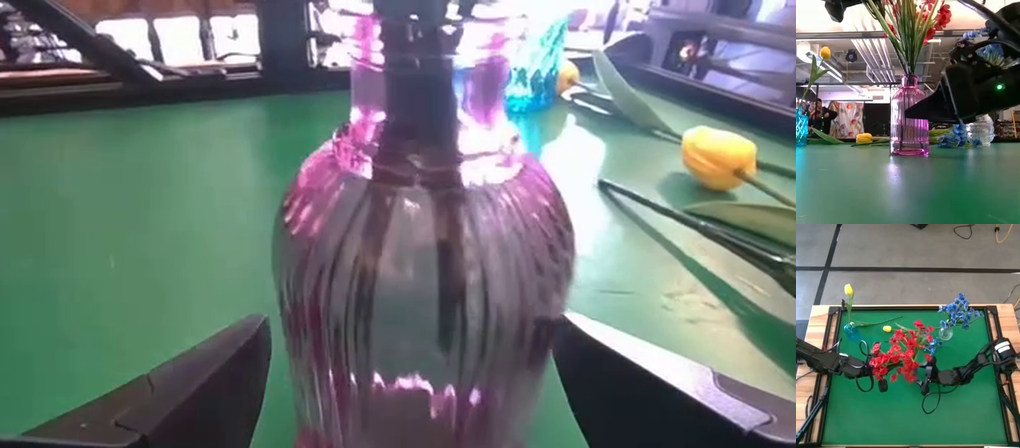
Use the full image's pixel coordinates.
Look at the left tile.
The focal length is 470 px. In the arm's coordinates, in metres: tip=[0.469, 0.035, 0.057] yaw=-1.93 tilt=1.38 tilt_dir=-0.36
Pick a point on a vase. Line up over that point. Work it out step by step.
Vase: pixel (416, 291)
Going straight down, the gripper lands at: (424, 338)
Offset right in the picture: about -0.004 m
Offset up in the picture: about -0.015 m (as if seen from straight overhead; perspective puts the point's pixel above the landing spot)
Picture right, in the arm's axes = (cos(yaw), sin(yaw)) = (cos(-1.93), sin(-1.93)) = (-0.352, -0.936)
Picture up, in the arm's axes = (-sin(yaw), cos(yaw)) = (0.936, -0.352)
Move = offset right * picture right + offset up * picture up = -0.004 * (-0.352, -0.936) + (-0.015) * (0.936, -0.352) = (-0.013, 0.009) m
Target = tip + move = (0.469, 0.035) + (-0.013, 0.009) = (0.456, 0.044) m
Length of the move = sqrt((-0.013)^2 + 0.009^2) = 0.016 m
Lined up before moving (within 0.02 m)? 0.016 < 0.02, so yes
